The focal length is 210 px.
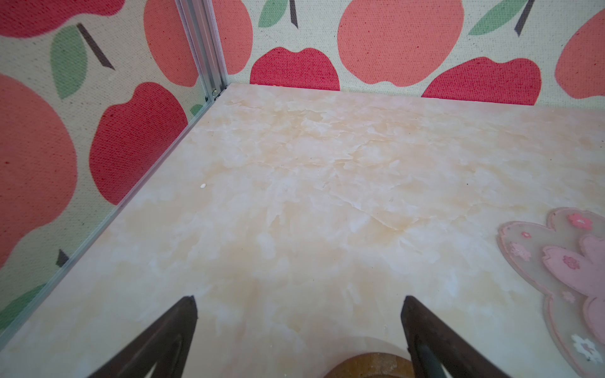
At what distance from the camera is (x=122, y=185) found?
0.928 ft

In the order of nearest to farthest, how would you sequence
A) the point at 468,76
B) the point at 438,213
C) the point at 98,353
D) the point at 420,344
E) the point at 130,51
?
1. the point at 420,344
2. the point at 98,353
3. the point at 438,213
4. the point at 130,51
5. the point at 468,76

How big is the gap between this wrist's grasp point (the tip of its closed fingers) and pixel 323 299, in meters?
0.075

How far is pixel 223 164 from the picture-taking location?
26.0cm

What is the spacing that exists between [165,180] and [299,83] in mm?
306

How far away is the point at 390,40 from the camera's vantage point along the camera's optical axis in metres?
0.352

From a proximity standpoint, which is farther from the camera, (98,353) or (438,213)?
(438,213)

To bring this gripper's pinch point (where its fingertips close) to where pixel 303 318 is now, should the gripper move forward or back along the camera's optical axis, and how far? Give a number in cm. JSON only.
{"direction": "forward", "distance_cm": 5.8}

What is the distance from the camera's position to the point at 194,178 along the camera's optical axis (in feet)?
0.805

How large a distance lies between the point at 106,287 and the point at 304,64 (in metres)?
0.407

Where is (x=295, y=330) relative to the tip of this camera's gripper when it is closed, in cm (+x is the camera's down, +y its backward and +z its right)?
(4.4, -5.3, -0.1)

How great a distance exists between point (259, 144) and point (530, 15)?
0.426m

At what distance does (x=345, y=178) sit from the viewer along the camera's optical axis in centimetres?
24.1

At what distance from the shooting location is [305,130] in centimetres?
30.3

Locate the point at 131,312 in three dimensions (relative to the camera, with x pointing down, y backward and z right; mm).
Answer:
(88, -156, -123)

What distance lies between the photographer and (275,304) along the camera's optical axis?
0.519 feet

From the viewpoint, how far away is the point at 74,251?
23.8 cm

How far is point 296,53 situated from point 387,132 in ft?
0.739

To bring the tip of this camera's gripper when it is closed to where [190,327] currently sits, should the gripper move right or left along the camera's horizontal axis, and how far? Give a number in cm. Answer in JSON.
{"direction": "left", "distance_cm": 4.5}

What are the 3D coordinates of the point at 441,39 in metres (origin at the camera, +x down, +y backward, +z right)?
(-0.219, -0.339, 0.231)

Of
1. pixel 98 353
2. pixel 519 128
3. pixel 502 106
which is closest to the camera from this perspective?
pixel 98 353

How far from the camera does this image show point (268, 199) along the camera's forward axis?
224 millimetres

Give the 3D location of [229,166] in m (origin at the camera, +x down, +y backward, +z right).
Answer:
(-0.021, -0.256, -0.083)

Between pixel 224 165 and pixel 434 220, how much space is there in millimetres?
234

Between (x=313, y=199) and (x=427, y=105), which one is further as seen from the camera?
(x=427, y=105)

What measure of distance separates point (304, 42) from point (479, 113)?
11.99 inches

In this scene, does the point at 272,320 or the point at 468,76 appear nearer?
the point at 272,320
